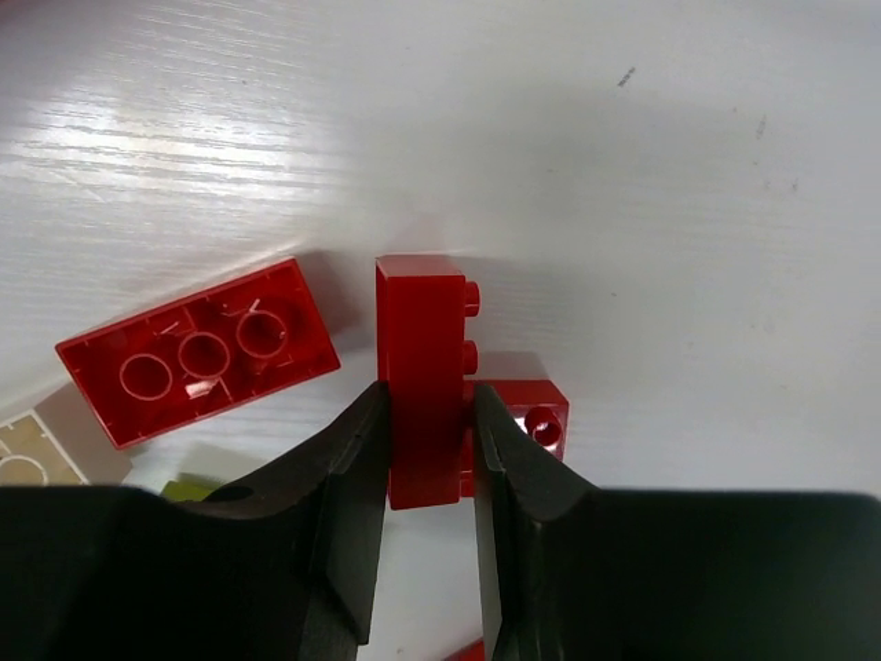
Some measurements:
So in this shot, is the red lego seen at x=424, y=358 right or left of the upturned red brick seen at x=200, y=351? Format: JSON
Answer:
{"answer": "right"}
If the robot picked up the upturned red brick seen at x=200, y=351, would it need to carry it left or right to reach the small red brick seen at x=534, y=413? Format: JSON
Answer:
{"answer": "right"}
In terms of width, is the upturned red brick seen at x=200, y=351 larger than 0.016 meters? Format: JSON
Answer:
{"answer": true}
